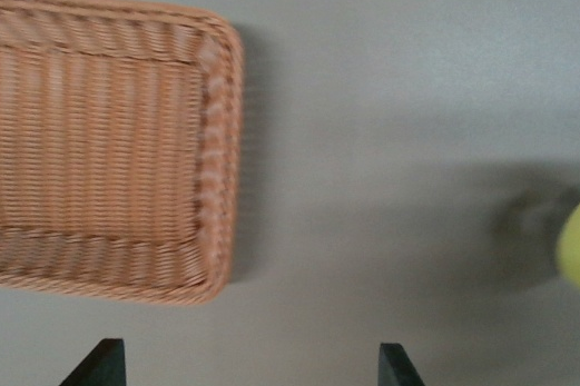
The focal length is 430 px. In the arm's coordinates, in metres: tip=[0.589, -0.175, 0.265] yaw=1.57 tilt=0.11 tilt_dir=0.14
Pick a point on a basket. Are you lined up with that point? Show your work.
Basket: at (81, 117)
Where the gripper would land: (265, 214)
Error right in the image ≈ -0.169 m
Error up in the image ≈ 0.097 m
Image right, in the arm's axes = (cos(yaw), sin(yaw)) = (cos(1.57), sin(1.57)) = (0.001, 1.000)
Image up, in the arm's axes = (-sin(yaw), cos(yaw)) = (-1.000, 0.001)
Move = error right × image right + error up × image up = -0.169 × (0.001, 1.000) + 0.097 × (-1.000, 0.001) = (-0.097, -0.169) m
Target = tip + move = (0.589, -0.175) + (-0.097, -0.169) = (0.492, -0.344) m
Length of the move = √((-0.097)² + (-0.169)²) = 0.195 m
Lined up (within 0.02 m)? 0.195 ≥ 0.02, so no
